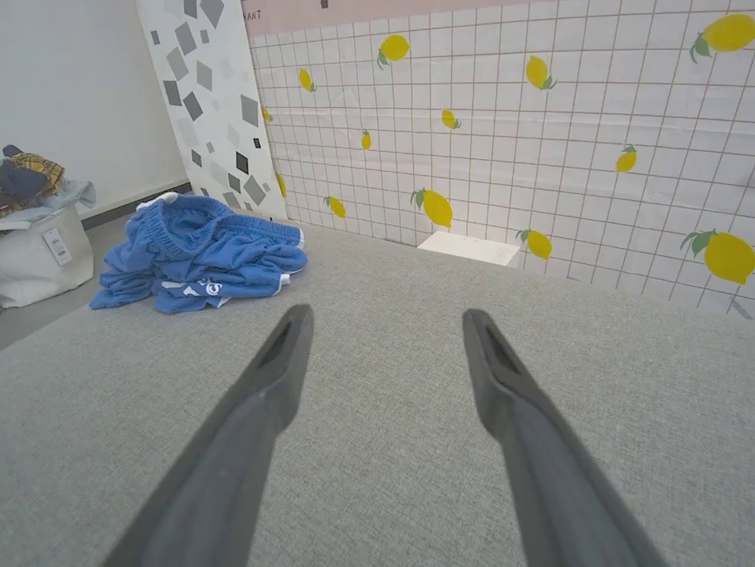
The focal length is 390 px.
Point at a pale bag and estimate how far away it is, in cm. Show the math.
Location: (11, 266)
Opposite edges: (12, 230), (41, 299)
Apparent size = √((41 − 12)² + (299 − 230)²) = 75 px
Physical size ≈ 23.4 cm
Distance from the camera = focal length × physical size / apparent size = 390 × 23.4 / 75 = 121.7 cm
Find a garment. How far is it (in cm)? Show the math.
Location: (203, 254)
Opposite edges: (196, 309), (202, 197)
Apparent size = √((202 − 196)² + (309 − 197)²) = 112 px
Physical size ≈ 11.2 cm
Distance from the camera = focal length × physical size / apparent size = 390 × 11.2 / 112 = 39.0 cm
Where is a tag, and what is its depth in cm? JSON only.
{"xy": [53, 237], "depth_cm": 119.2}
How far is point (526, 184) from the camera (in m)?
0.828
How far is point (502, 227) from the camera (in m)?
0.909
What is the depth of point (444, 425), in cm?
23.5
